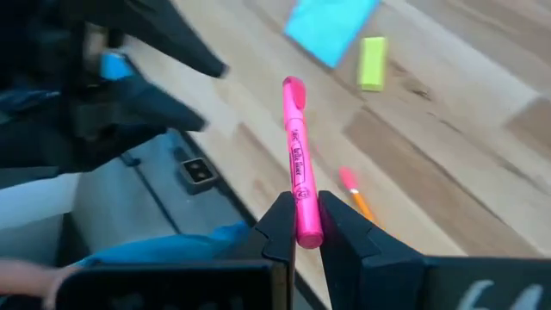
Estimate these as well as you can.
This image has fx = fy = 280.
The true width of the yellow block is 2.5 centimeters.
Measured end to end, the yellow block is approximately 5.0 centimeters.
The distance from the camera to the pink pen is 9.1 centimeters.
